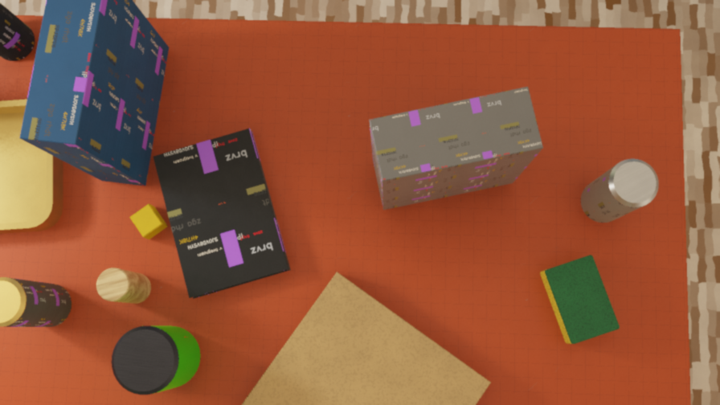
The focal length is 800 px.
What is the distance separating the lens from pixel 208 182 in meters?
0.982

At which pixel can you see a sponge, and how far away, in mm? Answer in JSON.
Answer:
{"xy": [579, 300], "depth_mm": 930}

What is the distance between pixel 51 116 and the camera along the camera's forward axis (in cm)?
78.3

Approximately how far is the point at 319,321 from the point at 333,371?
0.061 metres

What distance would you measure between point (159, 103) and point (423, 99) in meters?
0.337

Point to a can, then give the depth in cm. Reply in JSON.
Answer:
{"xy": [155, 358], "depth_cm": 86.2}

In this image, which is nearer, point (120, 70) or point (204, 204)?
point (120, 70)

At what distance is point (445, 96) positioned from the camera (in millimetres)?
1010

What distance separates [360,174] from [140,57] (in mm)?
298

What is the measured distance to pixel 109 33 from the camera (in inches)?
32.68

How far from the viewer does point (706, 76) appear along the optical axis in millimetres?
1705

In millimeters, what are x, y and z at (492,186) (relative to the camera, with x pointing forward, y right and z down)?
(977, 162, -20)

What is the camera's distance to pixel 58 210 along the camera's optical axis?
991 millimetres

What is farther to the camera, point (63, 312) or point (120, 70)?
point (63, 312)

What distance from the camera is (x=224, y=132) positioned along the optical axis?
1.012 meters

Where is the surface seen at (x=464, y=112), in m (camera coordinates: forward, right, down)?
(0.803, 0.106, -0.090)

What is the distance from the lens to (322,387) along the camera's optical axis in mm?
929

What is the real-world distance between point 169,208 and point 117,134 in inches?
5.07

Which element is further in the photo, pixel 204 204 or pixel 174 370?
pixel 204 204
